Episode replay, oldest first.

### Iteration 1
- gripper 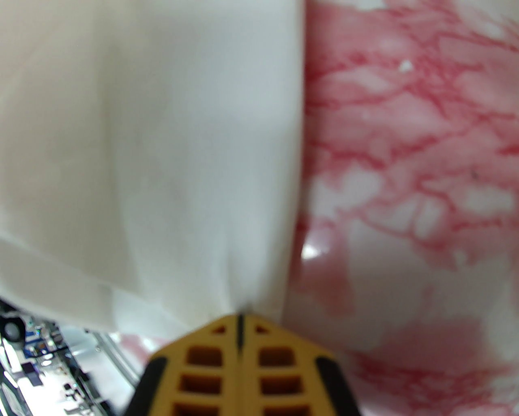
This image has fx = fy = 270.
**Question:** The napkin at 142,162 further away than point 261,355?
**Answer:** Yes

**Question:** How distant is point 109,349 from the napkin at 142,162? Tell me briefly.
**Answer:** Best guess: 10.6 inches.

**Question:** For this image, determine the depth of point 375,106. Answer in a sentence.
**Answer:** It's roughly 2.4 inches from the lens.


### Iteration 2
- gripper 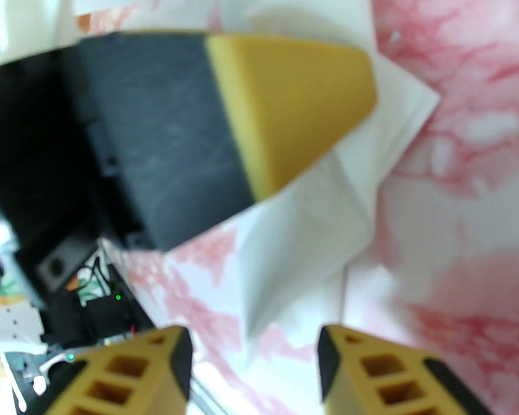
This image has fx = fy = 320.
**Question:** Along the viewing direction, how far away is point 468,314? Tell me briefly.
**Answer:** Roughly 3.0 inches from the viewpoint.

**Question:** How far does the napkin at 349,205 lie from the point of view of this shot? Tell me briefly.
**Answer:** Somewhere near 4.1 inches.


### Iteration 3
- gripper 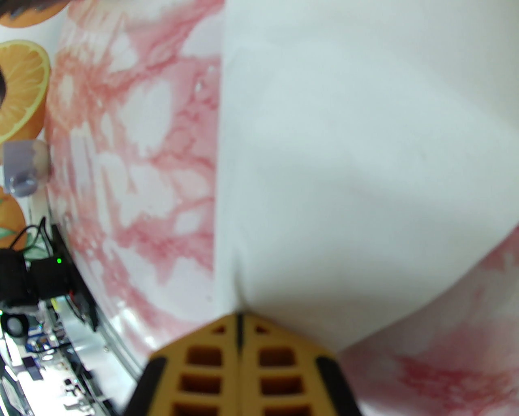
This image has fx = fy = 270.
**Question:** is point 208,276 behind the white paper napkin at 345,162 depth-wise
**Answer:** Yes

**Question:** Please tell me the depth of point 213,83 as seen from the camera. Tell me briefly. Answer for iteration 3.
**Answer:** Estimated at 3.9 inches.

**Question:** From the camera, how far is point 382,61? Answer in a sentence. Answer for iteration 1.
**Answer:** Its depth is about 2.2 inches.


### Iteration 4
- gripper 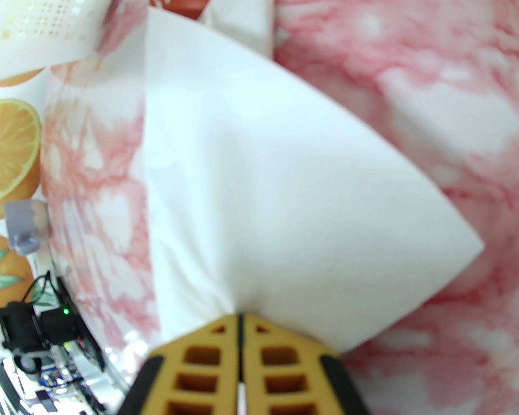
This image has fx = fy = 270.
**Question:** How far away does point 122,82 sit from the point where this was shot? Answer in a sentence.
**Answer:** That's 5.6 inches.

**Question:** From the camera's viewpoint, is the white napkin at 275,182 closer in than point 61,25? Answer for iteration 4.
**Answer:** Yes

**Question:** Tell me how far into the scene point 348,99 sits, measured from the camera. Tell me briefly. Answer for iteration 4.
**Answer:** Estimated at 2.5 inches.

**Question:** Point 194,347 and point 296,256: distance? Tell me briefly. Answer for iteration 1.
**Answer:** About 1.6 inches apart.

